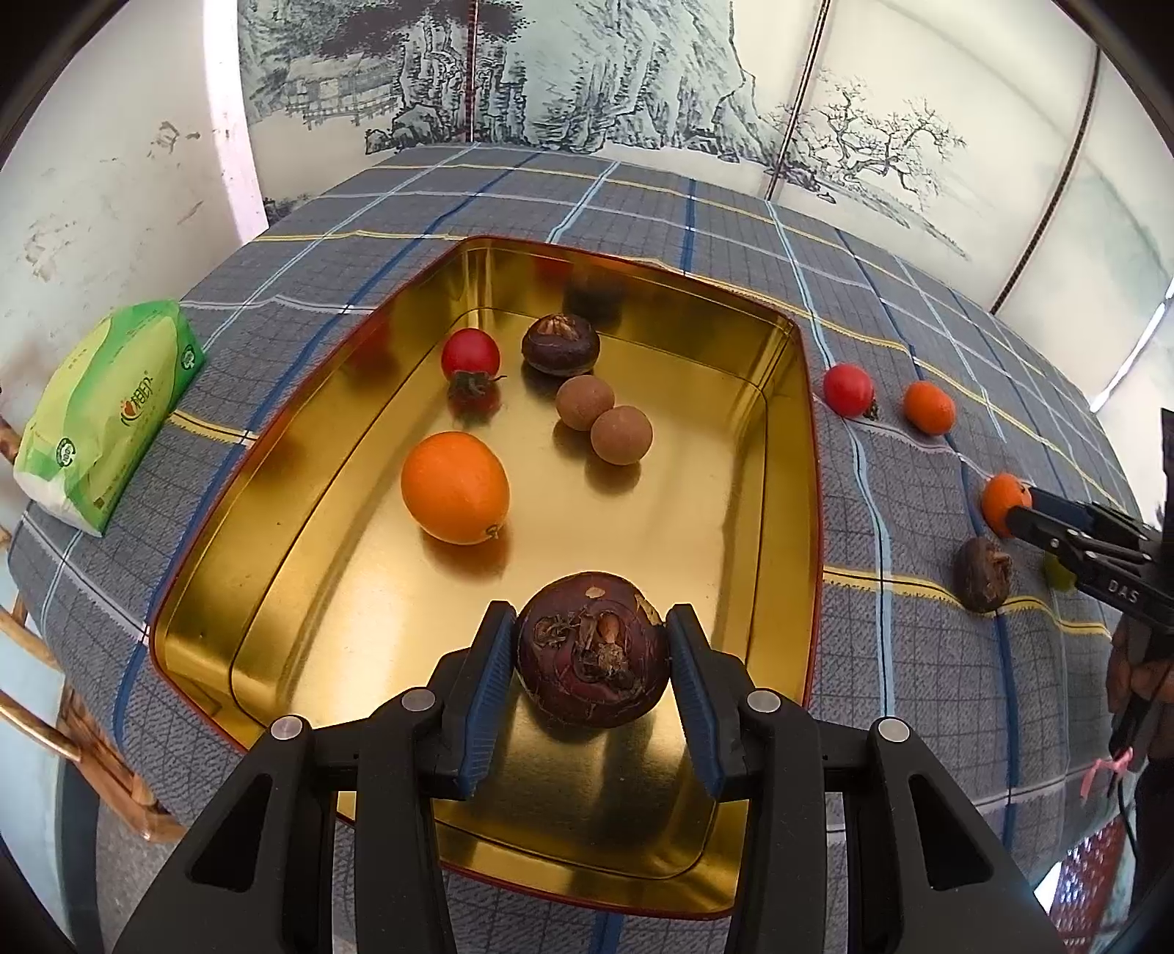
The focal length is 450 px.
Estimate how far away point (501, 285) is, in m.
0.222
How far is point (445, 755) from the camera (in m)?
0.064
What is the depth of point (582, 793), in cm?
11.9
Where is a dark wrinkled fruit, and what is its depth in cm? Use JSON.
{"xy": [588, 641], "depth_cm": 10.0}
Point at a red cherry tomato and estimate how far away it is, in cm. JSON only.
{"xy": [470, 349], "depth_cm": 18.5}
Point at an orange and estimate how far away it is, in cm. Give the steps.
Pixel: (454, 485)
Edges: (437, 434), (473, 544)
Apparent size = sqrt((473 - 437)**2 + (544 - 434)**2) = 116 px
Real size ~ 3.9 cm
Distance = focal length * real size / apparent size = 450 * 3.9 / 116 = 15.1 cm
